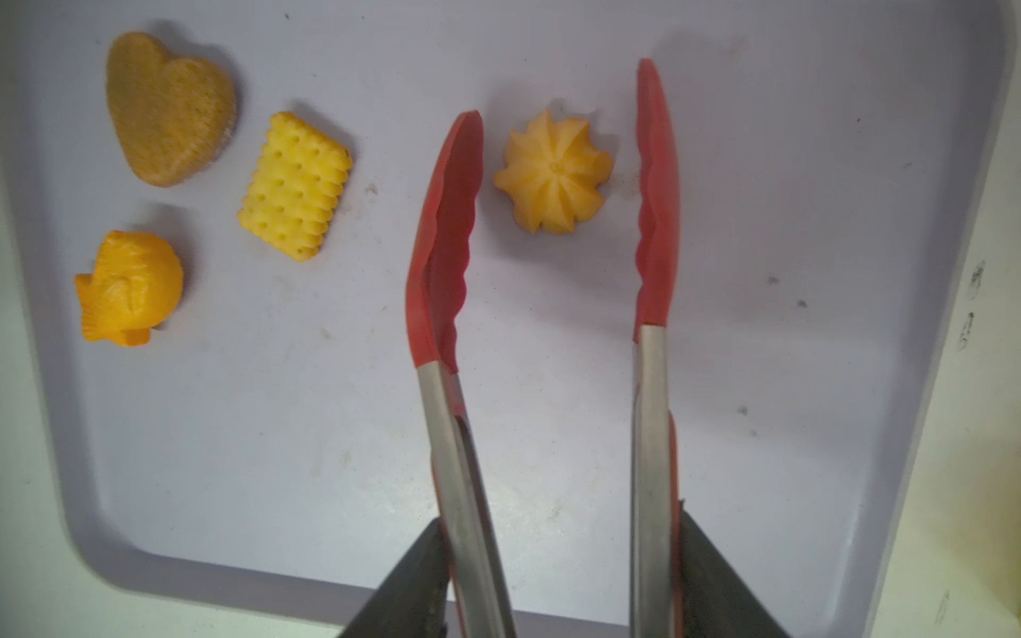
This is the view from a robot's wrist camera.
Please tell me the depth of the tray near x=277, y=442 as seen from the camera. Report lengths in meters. Approximately 0.177m.
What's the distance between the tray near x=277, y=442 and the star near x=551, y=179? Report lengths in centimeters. About 17.5cm, straight-line.
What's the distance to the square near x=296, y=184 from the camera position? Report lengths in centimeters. Its depth is about 14.8cm.
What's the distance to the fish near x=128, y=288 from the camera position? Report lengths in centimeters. That's 14.7cm.
